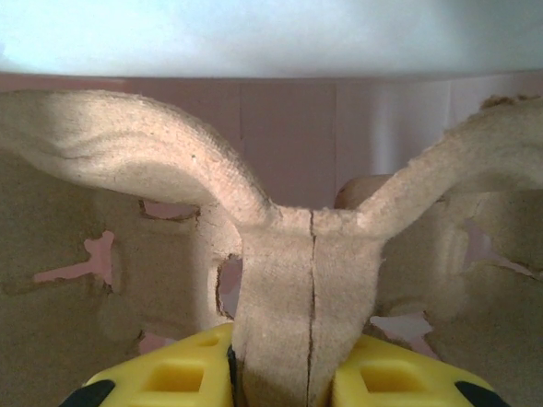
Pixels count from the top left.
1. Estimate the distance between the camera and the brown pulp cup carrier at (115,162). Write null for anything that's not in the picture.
7.6 centimetres
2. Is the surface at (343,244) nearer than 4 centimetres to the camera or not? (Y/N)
N
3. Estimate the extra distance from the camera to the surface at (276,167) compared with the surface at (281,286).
17.9 centimetres
